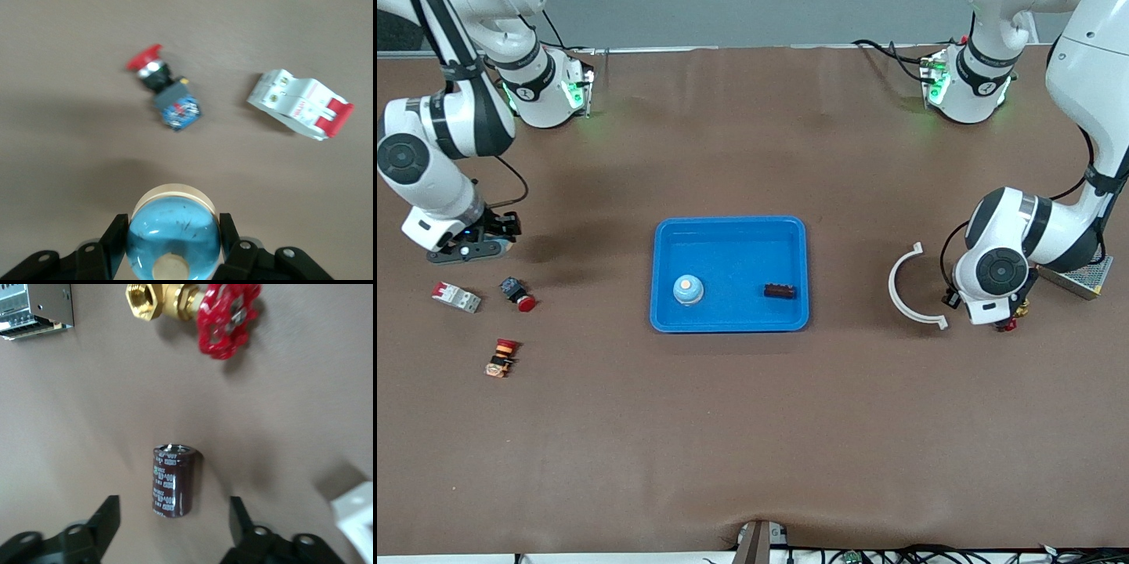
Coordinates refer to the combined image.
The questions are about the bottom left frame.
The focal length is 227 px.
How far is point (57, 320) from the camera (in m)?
0.191
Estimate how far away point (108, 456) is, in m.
0.208
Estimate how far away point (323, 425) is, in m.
0.136
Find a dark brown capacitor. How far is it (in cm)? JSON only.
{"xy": [173, 480], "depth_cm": 15.2}
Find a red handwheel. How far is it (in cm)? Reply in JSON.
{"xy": [222, 318], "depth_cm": 10.9}
